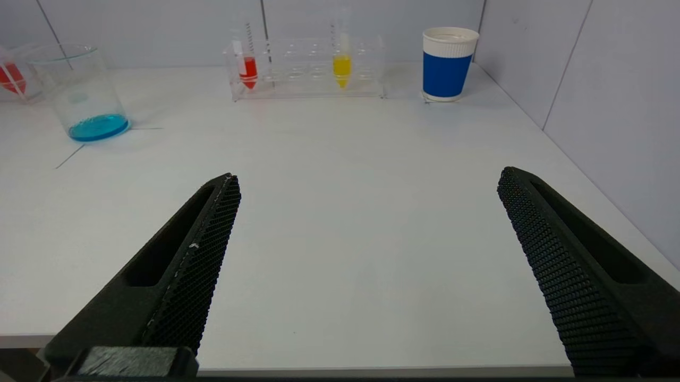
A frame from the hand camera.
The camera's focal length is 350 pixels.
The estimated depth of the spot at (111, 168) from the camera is 0.400 metres.
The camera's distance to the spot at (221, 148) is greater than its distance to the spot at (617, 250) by 0.347 metres.
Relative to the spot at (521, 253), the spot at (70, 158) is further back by 0.134 metres.
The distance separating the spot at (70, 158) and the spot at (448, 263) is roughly 0.452 metres.
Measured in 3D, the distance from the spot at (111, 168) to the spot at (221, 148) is 0.125 metres.
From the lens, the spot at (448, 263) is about 0.278 metres away.
